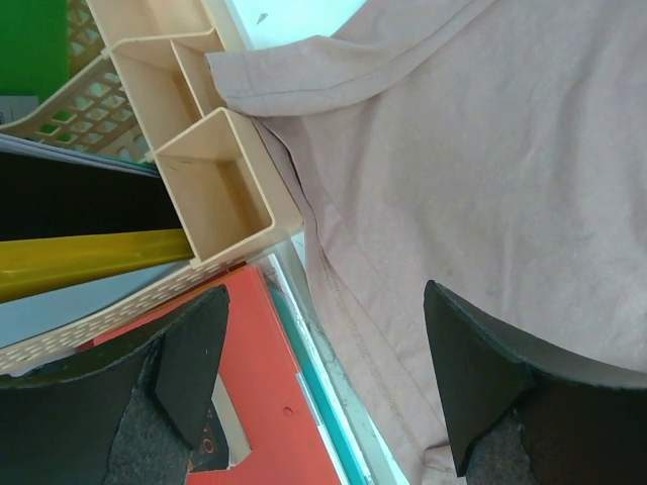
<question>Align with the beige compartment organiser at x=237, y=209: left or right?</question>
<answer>Easy: left.</answer>
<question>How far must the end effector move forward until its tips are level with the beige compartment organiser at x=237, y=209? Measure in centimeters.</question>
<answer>Approx. 15.2 cm.</answer>
